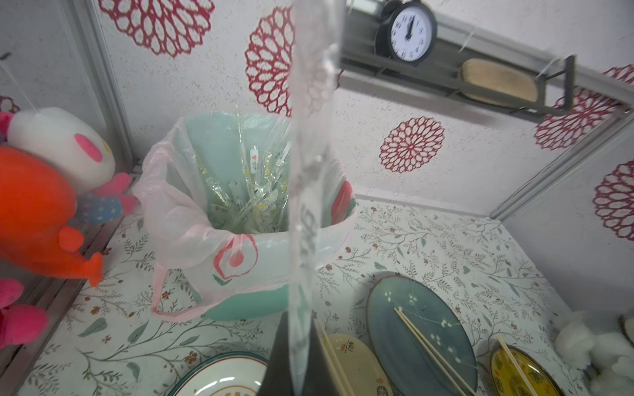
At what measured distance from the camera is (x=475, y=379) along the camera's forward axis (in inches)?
15.29

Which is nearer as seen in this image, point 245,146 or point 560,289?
point 245,146

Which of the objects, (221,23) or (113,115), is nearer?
(221,23)

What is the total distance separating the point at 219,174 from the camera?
36.6cm

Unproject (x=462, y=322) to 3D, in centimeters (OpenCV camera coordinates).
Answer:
(35.3, 26.1, 48.4)

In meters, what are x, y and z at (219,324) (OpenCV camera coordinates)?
(-0.134, 0.199, 0.365)

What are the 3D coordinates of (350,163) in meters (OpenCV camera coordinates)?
(0.139, -0.087, 0.634)

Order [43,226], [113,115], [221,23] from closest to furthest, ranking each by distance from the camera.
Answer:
[43,226] < [221,23] < [113,115]

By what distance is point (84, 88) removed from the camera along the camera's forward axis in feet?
1.388

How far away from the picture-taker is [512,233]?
77.2 centimetres

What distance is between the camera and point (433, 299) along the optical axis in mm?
477

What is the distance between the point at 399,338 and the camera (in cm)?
41.0

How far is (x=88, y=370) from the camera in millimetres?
297

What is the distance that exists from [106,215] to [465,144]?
838 millimetres

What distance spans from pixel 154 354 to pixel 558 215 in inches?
41.63

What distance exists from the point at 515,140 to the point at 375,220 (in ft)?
1.432

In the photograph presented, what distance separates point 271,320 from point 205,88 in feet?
1.524

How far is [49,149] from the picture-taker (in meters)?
0.287

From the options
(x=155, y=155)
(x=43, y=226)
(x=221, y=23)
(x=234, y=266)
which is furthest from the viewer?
(x=221, y=23)

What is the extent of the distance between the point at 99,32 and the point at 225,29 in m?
0.230

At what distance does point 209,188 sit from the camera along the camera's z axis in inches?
13.99

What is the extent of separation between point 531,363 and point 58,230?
0.849 meters

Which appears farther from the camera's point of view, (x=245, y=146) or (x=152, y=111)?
(x=152, y=111)
